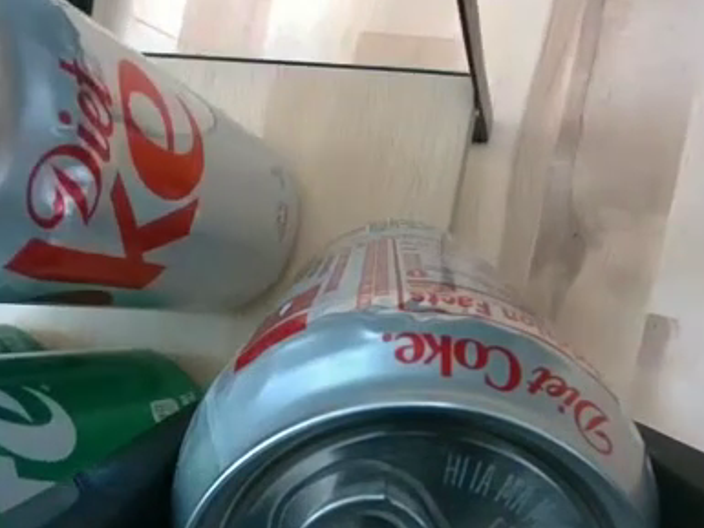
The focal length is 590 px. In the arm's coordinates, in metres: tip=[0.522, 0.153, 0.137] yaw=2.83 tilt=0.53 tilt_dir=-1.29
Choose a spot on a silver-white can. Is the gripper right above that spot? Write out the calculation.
Silver-white can: at (416, 503)
Where the gripper would land: (396, 428)
Offset right in the image ≈ 0.012 m
Offset up in the image ≈ -0.005 m
Image right, in the arm's axes = (cos(yaw), sin(yaw)) = (cos(2.83), sin(2.83)) = (-0.952, 0.307)
Image up, in the arm's axes = (-sin(yaw), cos(yaw)) = (-0.307, -0.952)
Move = offset right × image right + offset up × image up = 0.012 × (-0.952, 0.307) + (-0.005) × (-0.307, -0.952) = (-0.010, 0.008) m
New position = tip + move = (0.522, 0.153) + (-0.010, 0.008) = (0.512, 0.161) m
Distance to move = √((-0.010)² + 0.008²) = 0.013 m
Lined up (within 0.02 m)? 0.013 < 0.02, so yes
